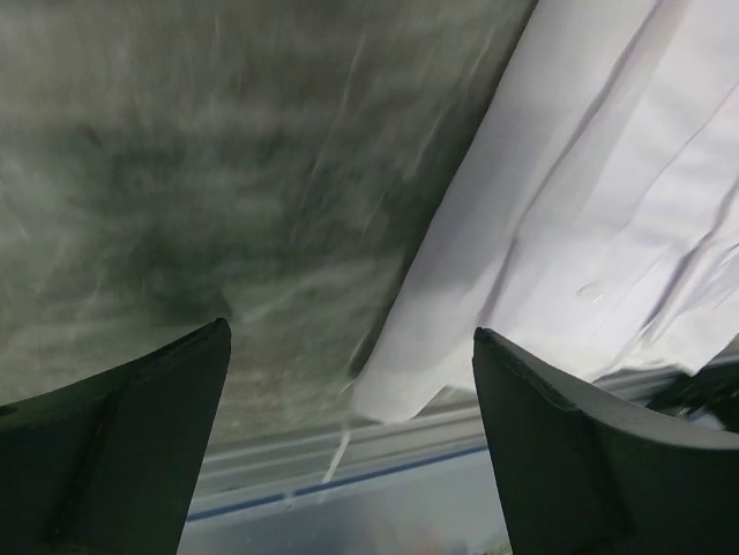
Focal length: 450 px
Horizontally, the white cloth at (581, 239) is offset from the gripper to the right.
